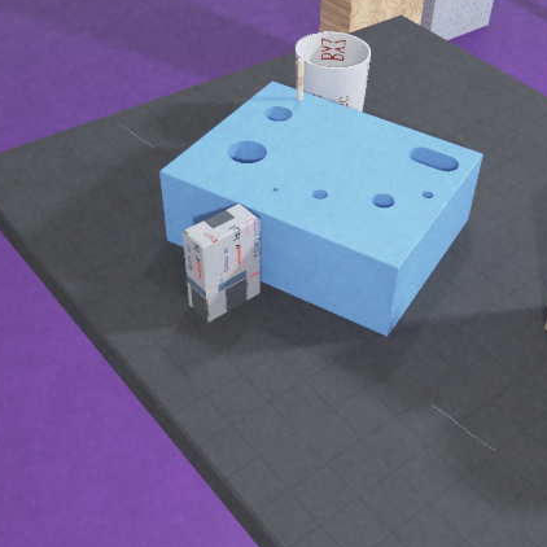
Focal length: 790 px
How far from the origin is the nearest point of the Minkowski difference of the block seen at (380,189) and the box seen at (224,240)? 0.005 m.
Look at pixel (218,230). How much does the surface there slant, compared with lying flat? 1 deg.
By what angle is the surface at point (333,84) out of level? 88 deg.
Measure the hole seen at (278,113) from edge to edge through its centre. 0.022 m.
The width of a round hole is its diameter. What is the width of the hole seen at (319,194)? 0.011 m.
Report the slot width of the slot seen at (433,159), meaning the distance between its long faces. 0.021 m.
